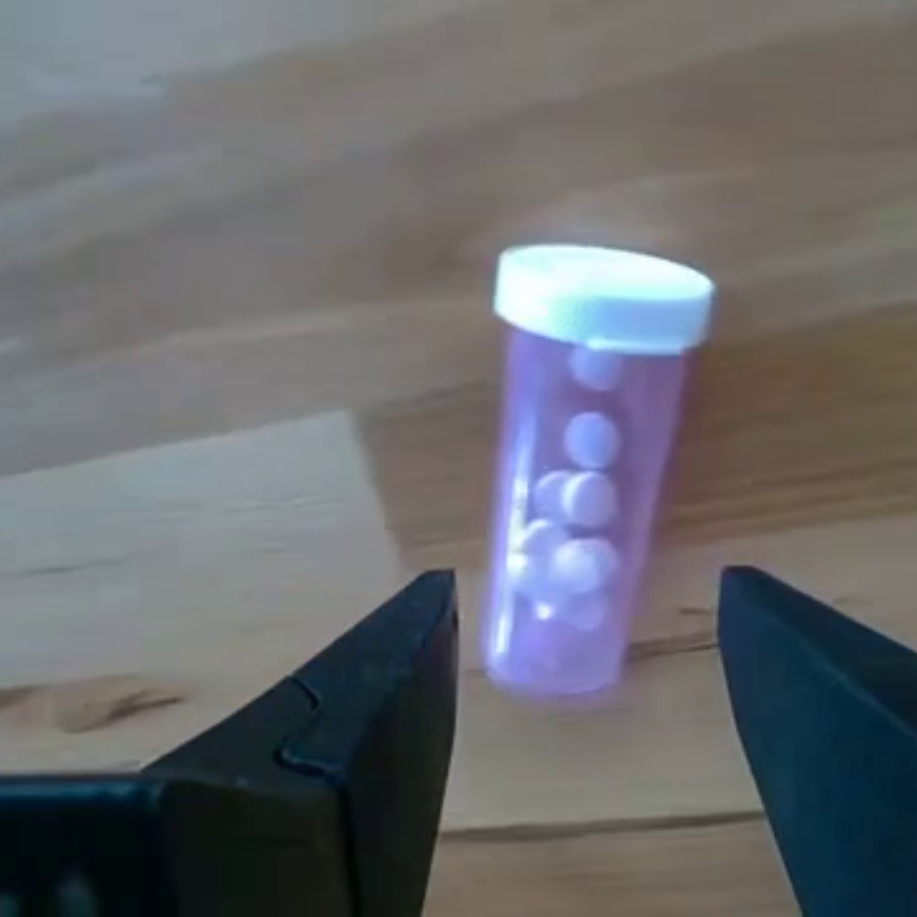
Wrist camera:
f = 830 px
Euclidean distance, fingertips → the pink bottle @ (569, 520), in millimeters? 15 mm
